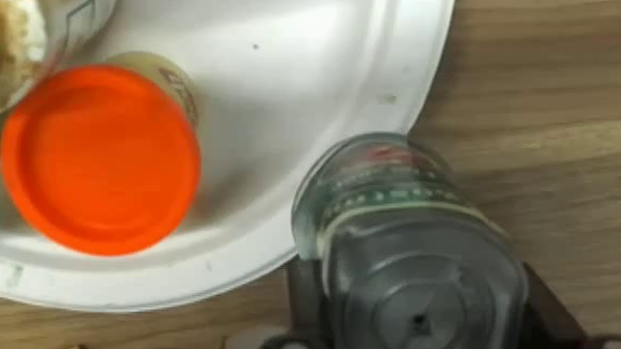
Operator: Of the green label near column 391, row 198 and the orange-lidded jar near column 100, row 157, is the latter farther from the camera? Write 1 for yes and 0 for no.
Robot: 1
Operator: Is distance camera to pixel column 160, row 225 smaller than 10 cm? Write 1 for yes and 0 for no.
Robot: 0
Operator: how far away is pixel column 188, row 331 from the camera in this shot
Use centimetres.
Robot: 28.5 cm
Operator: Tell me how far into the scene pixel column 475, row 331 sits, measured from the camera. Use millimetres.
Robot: 153 mm
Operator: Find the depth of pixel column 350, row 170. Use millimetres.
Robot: 180 mm
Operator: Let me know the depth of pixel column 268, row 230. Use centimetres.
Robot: 24.8 cm
